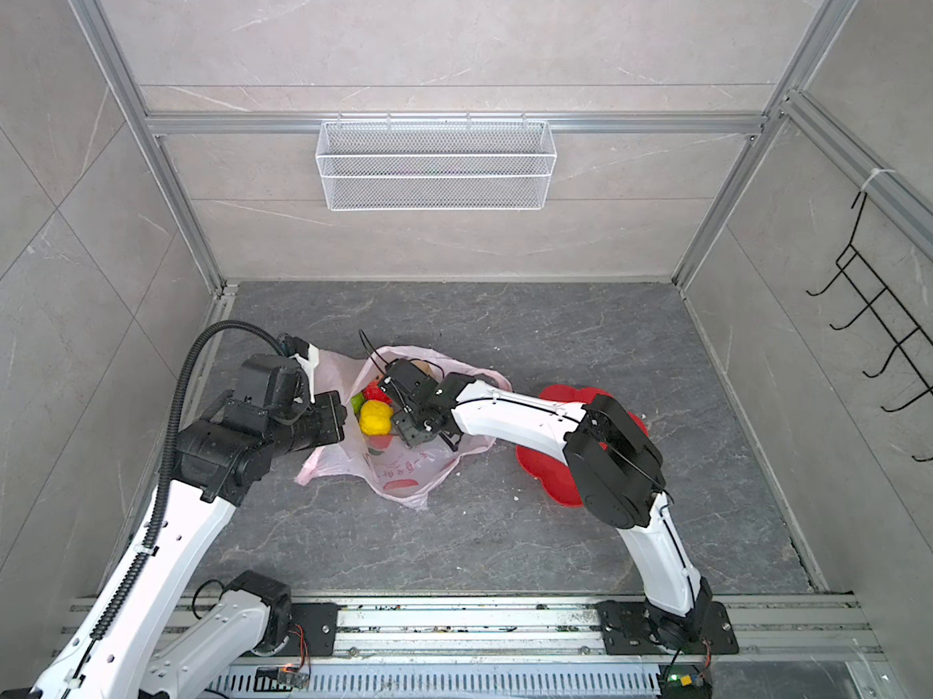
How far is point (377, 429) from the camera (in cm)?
93.3
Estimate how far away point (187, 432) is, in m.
0.482
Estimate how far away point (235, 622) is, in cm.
58.8
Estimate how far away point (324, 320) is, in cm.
115.8
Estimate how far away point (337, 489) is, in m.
0.899
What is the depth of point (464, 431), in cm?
67.6
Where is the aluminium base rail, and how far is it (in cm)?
(308, 636), 74.2 cm
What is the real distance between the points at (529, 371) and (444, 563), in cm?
43.3
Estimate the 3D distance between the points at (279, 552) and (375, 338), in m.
0.481
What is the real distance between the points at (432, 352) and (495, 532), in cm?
33.2
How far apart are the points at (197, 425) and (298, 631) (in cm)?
44.5
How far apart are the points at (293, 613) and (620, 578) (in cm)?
52.9
